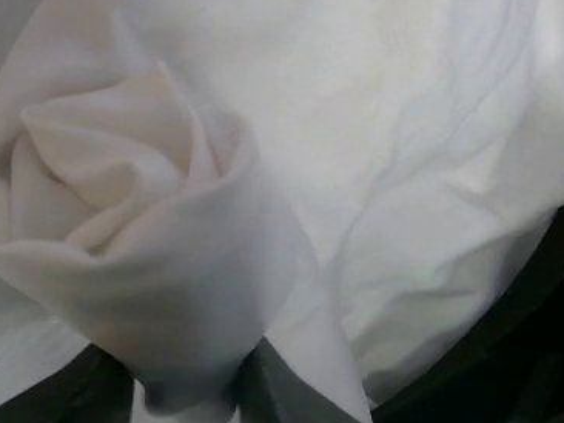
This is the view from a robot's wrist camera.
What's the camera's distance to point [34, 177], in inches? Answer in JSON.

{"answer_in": 4.7}

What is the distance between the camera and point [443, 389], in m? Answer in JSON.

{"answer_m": 0.218}

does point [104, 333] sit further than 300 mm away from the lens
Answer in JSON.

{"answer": false}

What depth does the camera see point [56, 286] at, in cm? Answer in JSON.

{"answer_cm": 11.1}

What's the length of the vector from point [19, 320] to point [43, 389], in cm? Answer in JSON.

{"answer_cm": 6.0}

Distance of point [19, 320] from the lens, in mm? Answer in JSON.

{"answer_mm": 147}

